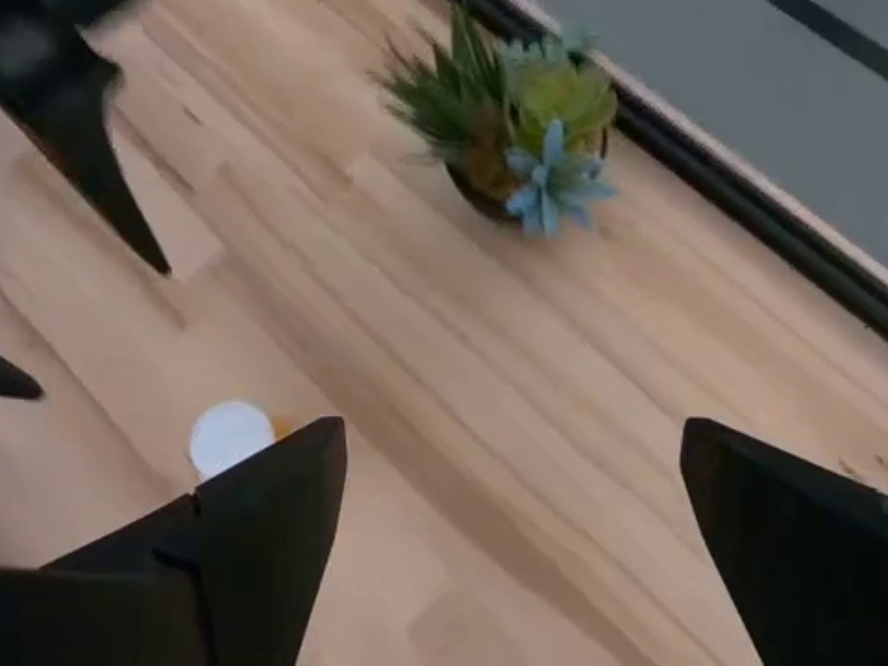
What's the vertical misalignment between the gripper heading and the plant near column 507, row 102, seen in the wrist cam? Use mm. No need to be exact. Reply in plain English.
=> Shift 61 mm up to line up.
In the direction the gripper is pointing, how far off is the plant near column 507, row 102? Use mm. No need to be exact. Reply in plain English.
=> 262 mm or so.
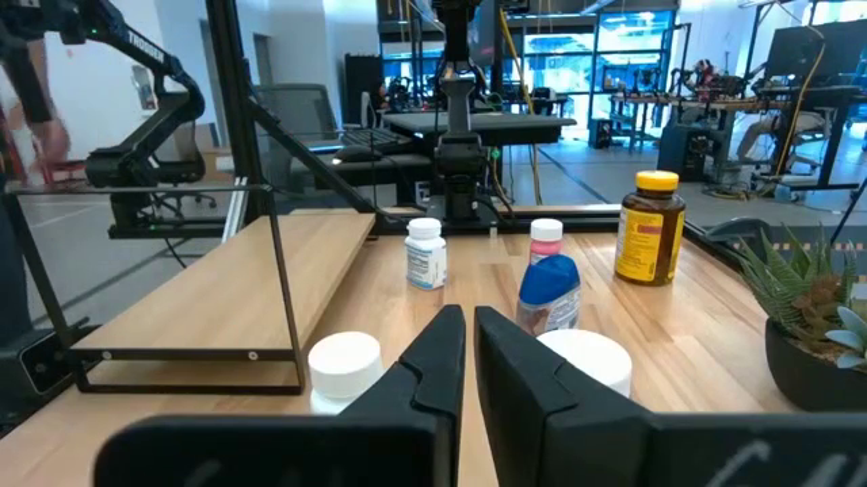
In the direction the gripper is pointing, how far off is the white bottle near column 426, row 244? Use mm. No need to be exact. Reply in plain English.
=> 414 mm or so.
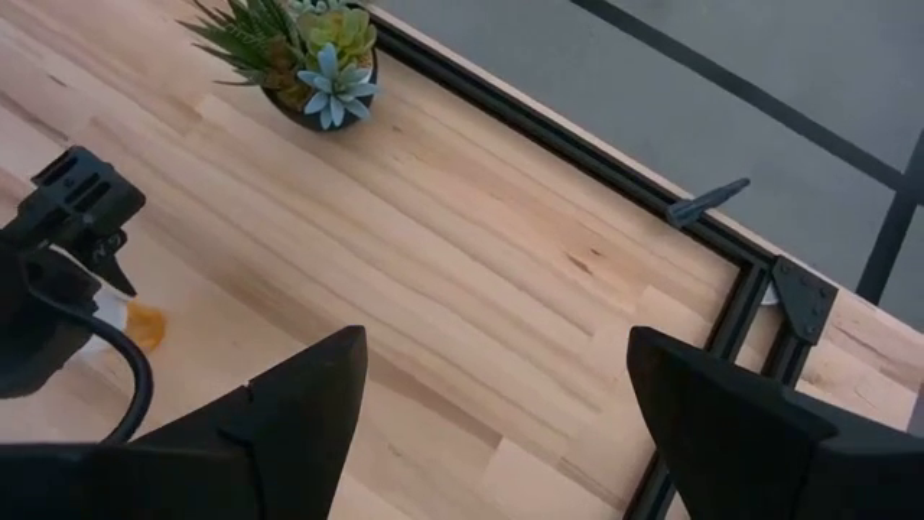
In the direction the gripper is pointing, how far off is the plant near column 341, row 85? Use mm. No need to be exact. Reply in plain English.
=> 296 mm or so.
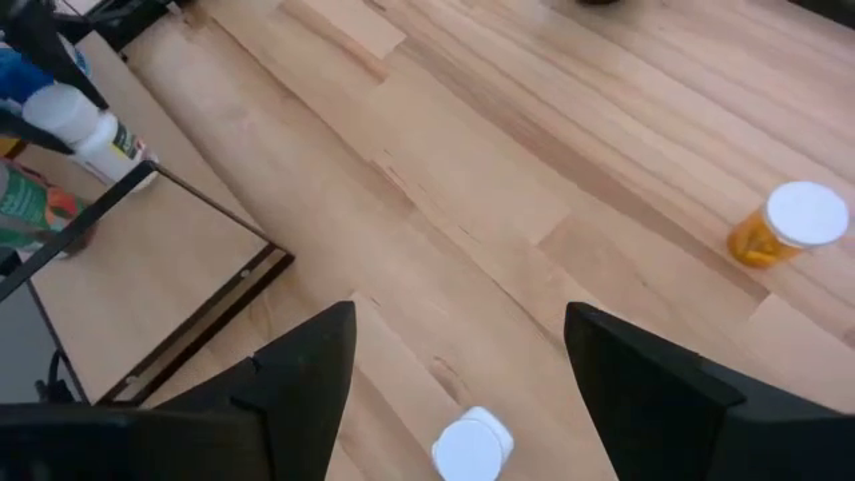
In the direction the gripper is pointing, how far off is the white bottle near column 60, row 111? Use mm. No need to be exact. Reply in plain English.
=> 241 mm or so.
